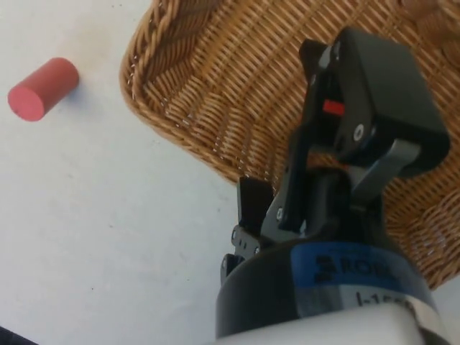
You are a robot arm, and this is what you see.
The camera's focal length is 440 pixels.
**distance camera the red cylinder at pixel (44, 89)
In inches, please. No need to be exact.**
Somewhere near 13 inches.

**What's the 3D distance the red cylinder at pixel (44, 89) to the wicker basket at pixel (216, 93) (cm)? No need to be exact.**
Best guess: 13 centimetres.

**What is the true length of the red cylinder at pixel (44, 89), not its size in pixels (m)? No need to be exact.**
Approximately 0.06 metres.

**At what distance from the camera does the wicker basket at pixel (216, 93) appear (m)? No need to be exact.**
It's 0.34 metres away.

